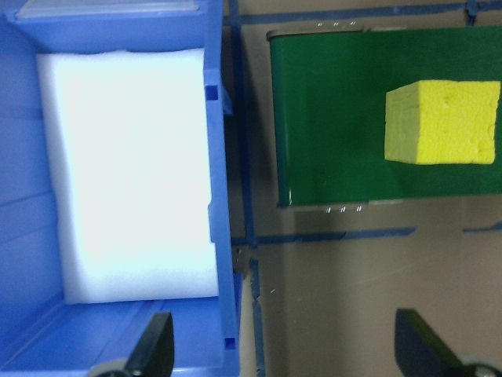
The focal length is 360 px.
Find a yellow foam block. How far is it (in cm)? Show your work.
Pixel: (440, 121)
Endpoints: (441, 162), (443, 80)
Apparent span = √((443 - 441)² + (162 - 80)²) = 82 px
Real span ≈ 5.8 cm
Distance = focal length × real span / apparent span = 360 × 5.8 / 82 = 25.5 cm
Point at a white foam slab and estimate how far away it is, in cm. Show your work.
Pixel: (124, 113)
Endpoints: (120, 51), (135, 299)
Apparent span = √((135 - 120)² + (299 - 51)²) = 248 px
Real span ≈ 24.9 cm
Distance = focal length × real span / apparent span = 360 × 24.9 / 248 = 36.1 cm
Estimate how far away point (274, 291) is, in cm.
41.5
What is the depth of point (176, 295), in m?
0.377
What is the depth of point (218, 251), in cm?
26.6
